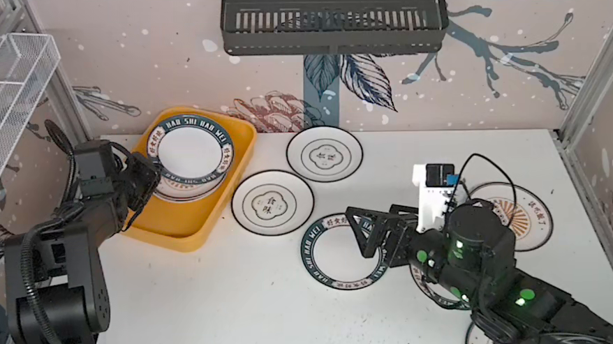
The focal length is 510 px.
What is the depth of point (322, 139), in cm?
121.6
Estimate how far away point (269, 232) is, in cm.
104.4
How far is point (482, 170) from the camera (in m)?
1.167
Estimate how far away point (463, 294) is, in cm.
61.0
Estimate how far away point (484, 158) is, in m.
0.561
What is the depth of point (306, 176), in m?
1.136
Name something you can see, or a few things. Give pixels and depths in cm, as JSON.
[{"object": "black hanging wire basket", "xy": [410, 16], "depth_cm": 95.4}]
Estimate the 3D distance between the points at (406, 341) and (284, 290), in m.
0.244
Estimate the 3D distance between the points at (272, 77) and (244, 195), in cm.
27.6
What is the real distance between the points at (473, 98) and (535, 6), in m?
0.245
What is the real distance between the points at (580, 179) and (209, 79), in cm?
90.1
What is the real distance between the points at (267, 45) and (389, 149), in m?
0.429
